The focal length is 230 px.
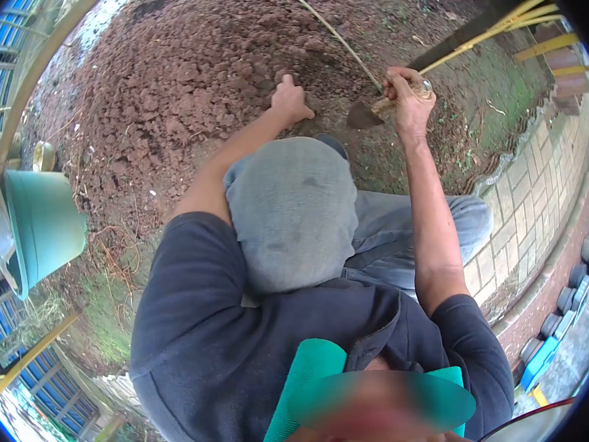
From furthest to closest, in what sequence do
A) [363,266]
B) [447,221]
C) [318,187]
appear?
[363,266] → [447,221] → [318,187]

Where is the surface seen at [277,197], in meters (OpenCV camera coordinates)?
(-0.012, -0.017, 0.160)

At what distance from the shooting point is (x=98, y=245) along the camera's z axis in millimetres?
647

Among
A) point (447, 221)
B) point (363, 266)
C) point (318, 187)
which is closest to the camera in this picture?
point (318, 187)

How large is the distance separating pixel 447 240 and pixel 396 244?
0.148 m

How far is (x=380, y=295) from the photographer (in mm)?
237

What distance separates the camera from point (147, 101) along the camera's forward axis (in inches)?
18.90

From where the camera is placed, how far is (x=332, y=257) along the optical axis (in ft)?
0.717

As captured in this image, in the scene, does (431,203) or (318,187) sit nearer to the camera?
(318,187)

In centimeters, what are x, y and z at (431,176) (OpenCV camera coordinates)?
(20.4, -6.4, 28.7)

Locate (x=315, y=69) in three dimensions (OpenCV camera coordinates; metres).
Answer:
(0.065, -0.411, 0.516)

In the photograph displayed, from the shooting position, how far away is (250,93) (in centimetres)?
50.2

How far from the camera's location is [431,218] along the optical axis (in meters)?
0.294

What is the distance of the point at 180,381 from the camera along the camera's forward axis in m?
0.102

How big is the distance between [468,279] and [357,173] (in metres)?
0.733

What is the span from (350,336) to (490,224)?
0.419 metres

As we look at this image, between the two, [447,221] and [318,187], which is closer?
[318,187]

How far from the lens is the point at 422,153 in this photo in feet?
0.948

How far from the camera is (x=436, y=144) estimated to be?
1.657 ft

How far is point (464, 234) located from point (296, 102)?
43.7 cm

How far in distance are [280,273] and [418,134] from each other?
0.281 m

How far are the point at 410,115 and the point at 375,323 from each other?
0.918ft
